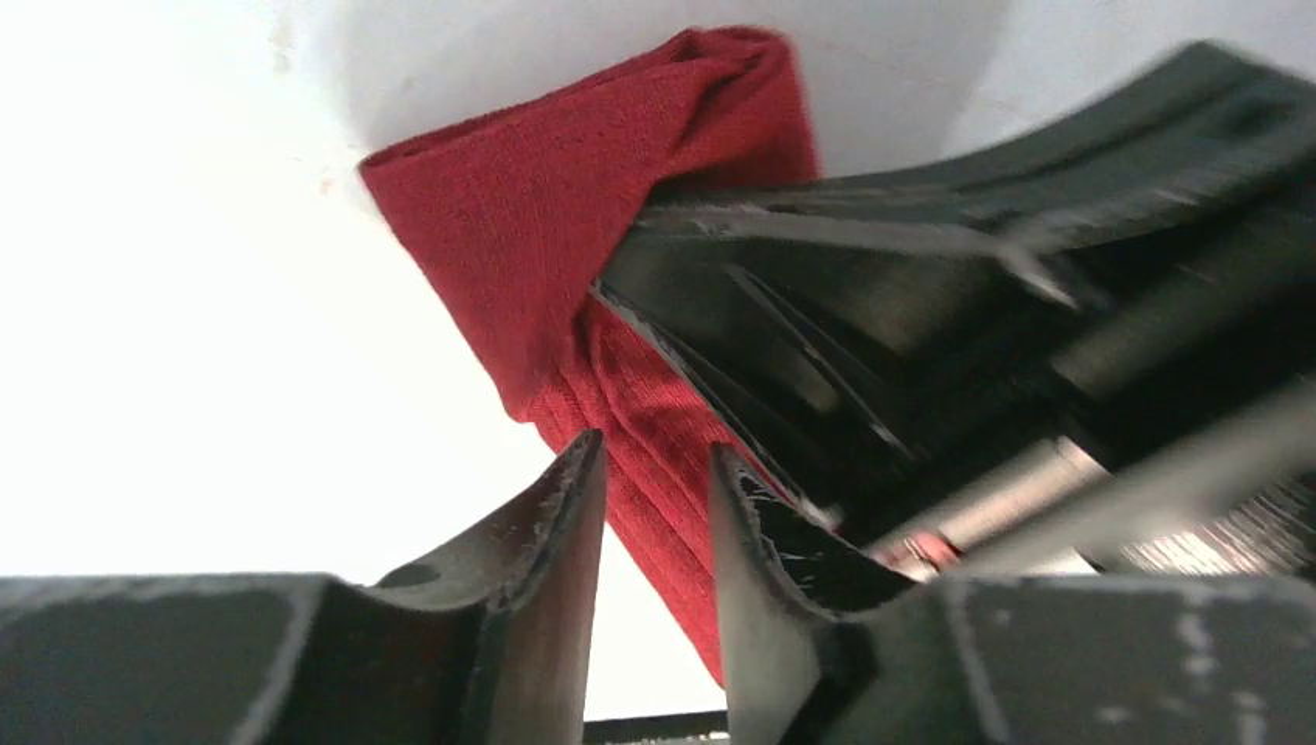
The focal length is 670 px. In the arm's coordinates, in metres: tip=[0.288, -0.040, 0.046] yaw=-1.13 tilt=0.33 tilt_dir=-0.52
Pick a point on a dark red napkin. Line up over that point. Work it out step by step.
Dark red napkin: pixel (509, 193)
Where the gripper would land: (629, 388)
Gap right in the picture ≈ -0.021 m
Gap up in the picture ≈ 0.055 m
Picture right, in the arm's axes = (cos(yaw), sin(yaw)) = (cos(-1.13), sin(-1.13)) = (0.427, -0.904)
Picture up, in the arm's axes = (-sin(yaw), cos(yaw)) = (0.904, 0.427)
Move = gap right * picture right + gap up * picture up = -0.021 * (0.427, -0.904) + 0.055 * (0.904, 0.427) = (0.041, 0.042) m
Goal = tip + move = (0.288, -0.040) + (0.041, 0.042) = (0.329, 0.002) m
Length of the move = sqrt(0.041^2 + 0.042^2) = 0.059 m
Lined up before the move (within 0.02 m)? 0.059 >= 0.02, so no
